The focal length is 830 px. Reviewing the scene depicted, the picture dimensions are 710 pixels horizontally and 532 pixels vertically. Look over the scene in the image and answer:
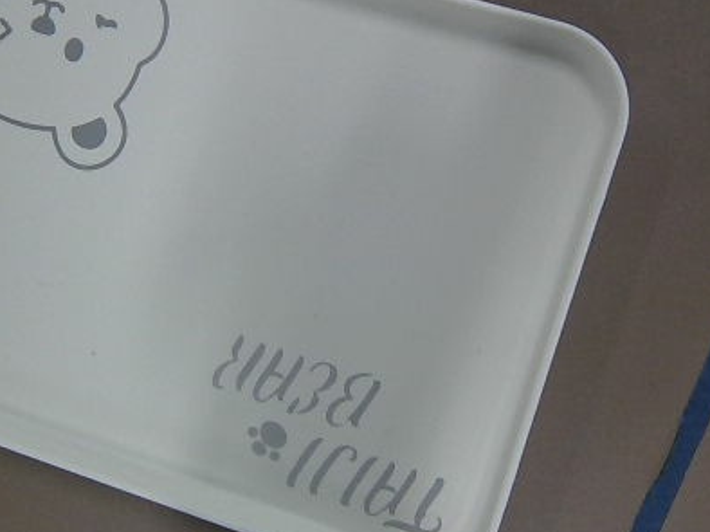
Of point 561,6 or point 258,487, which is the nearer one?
point 561,6

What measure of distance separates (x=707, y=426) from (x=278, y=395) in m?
0.165

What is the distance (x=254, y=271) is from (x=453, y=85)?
0.107 meters

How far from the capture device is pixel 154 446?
0.342 m

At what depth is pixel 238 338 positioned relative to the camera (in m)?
0.336

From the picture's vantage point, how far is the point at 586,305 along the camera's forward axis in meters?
0.317

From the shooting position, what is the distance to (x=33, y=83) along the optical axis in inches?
13.48

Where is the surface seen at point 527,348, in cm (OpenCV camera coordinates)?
(6.6, 3.2, 31.9)

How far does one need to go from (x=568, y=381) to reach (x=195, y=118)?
17.9 cm

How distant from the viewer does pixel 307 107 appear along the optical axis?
0.327 m

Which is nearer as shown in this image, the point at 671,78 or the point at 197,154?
the point at 671,78

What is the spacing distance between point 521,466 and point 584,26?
170 mm

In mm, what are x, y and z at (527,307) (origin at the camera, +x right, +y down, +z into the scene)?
(66, 16, 318)

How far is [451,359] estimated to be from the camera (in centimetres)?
32.4

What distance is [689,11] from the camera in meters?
0.307

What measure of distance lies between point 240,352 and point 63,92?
0.129m

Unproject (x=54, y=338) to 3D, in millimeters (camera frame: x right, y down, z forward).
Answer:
(-124, 30, 346)

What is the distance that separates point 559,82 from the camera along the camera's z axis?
312 millimetres

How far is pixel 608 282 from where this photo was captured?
315 mm

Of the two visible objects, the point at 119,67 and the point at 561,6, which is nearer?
the point at 561,6

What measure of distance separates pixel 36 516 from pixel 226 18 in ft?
0.724
